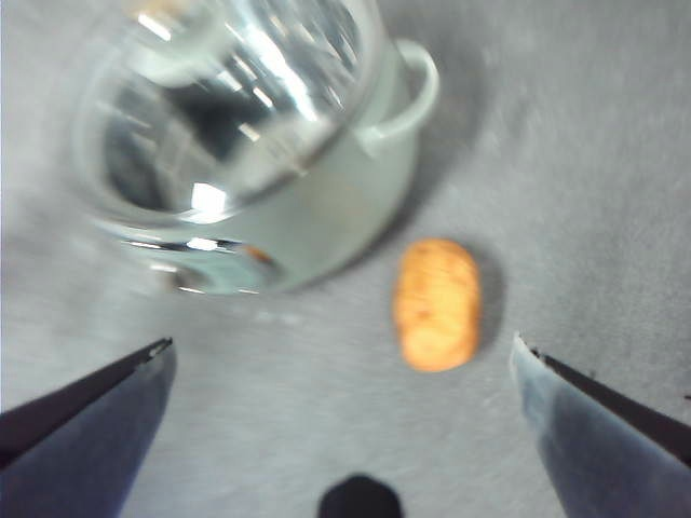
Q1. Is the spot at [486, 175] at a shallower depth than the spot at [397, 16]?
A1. Yep.

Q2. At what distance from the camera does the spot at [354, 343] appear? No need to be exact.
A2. 0.36 metres.

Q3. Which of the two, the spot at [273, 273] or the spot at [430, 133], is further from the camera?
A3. The spot at [430, 133].

